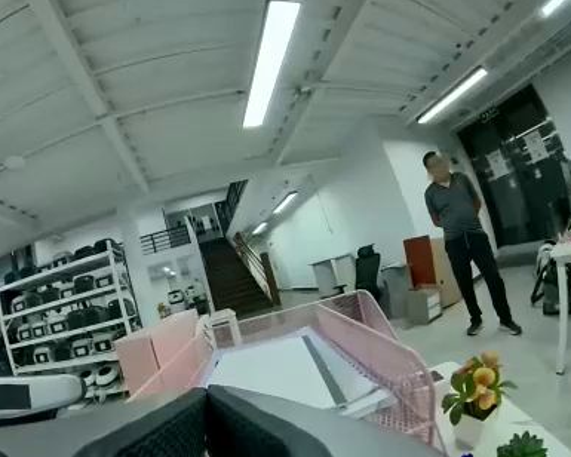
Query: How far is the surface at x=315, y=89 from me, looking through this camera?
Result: I'd estimate 88.8 inches.
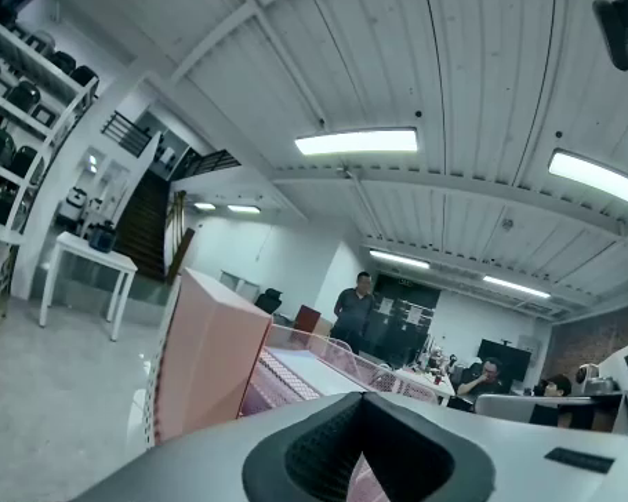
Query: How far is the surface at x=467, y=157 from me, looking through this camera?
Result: I'd estimate 64.2 inches.
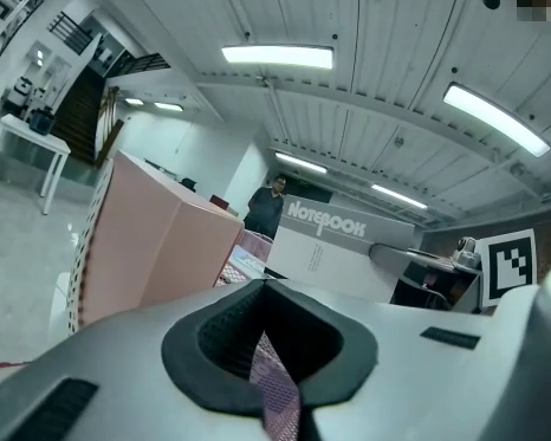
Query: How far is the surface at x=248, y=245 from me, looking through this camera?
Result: I'd estimate 16.4 inches.
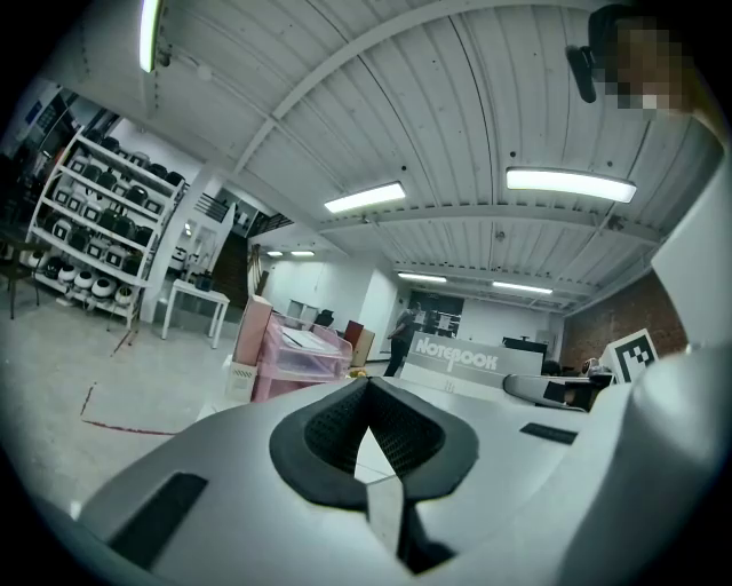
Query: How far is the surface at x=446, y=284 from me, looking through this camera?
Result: I'd estimate 169.9 inches.
